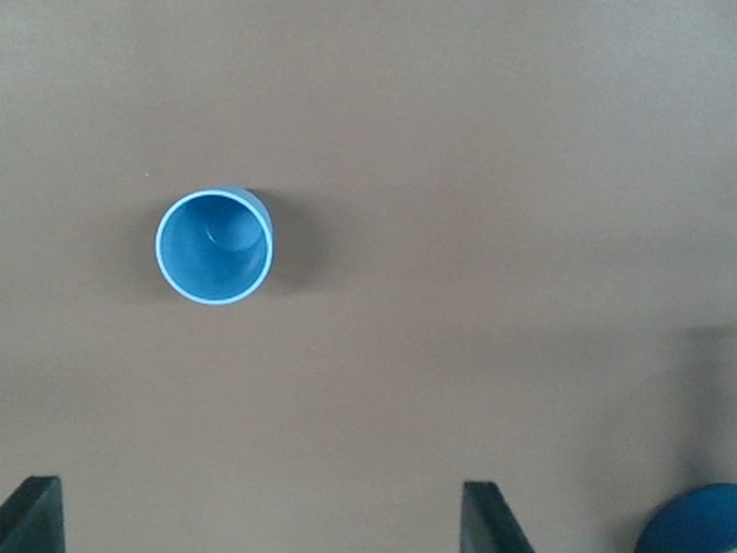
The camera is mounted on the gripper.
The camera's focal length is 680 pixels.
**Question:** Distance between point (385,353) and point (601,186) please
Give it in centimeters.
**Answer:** 22.4

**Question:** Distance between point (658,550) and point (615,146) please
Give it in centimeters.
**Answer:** 35.0

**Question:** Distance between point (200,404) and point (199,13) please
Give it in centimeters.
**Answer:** 32.7

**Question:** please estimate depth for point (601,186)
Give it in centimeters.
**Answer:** 56.2

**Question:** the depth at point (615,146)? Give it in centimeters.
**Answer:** 55.4

